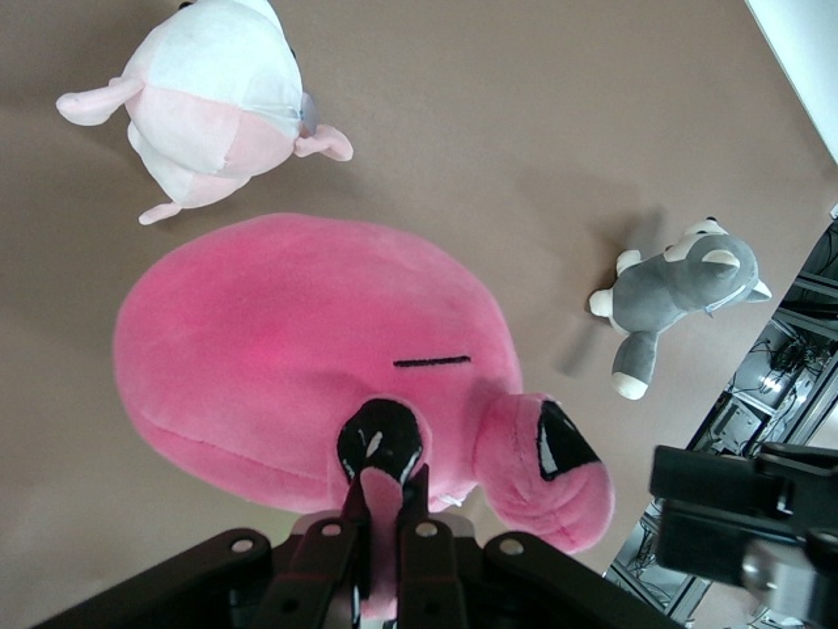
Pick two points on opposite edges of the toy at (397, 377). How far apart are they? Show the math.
Real span ≈ 16.3 cm
Edge pixels: (115, 336), (550, 400)
Apparent span = √((550 - 115)² + (400 - 336)²) = 440 px
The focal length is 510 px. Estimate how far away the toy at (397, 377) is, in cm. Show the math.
Depth = focal length × real span / apparent span = 510 × 16.3 / 440 = 18.9 cm
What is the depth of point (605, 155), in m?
0.66
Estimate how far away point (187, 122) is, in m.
0.29
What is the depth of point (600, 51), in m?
0.59
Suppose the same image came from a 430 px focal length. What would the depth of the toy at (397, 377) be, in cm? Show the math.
Depth = focal length × real span / apparent span = 430 × 16.3 / 440 = 15.9 cm
